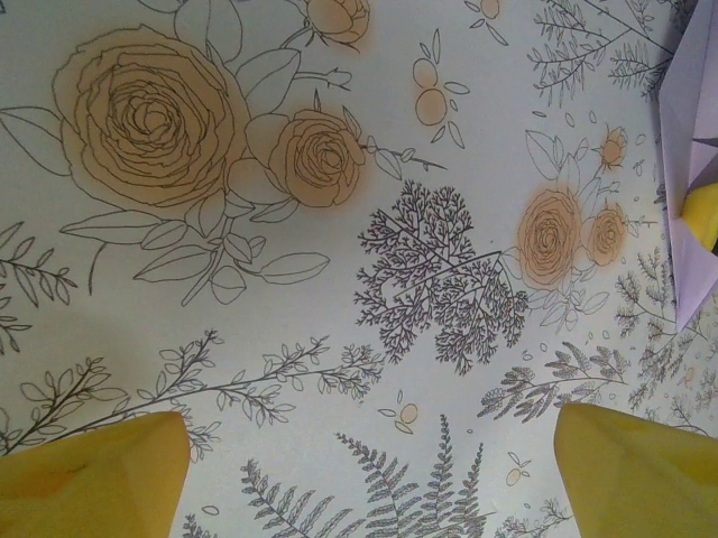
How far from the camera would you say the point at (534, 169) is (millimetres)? 167 mm
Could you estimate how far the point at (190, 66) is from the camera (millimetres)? 101 mm
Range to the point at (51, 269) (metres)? 0.092 m
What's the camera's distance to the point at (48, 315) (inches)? 3.7 in
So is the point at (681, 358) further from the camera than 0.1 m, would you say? yes
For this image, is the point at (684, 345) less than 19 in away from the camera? yes
